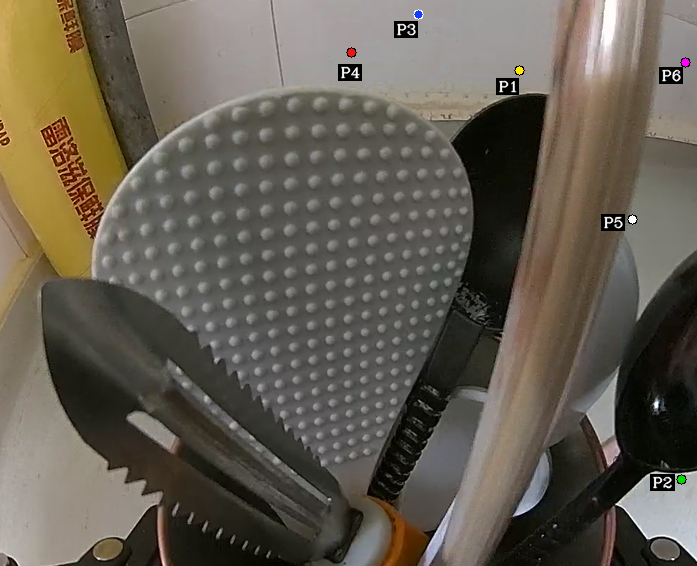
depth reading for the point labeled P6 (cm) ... 37
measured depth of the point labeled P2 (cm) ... 18
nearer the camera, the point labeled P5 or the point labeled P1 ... point labeled P5
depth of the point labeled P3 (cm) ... 40
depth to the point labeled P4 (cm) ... 43
